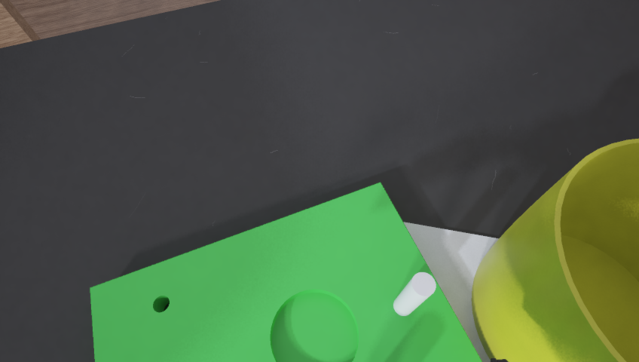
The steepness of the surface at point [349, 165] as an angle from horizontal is 0°.
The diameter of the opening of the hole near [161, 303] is 0.01 metres.
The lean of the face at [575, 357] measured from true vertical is 0°.
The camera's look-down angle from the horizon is 59°.
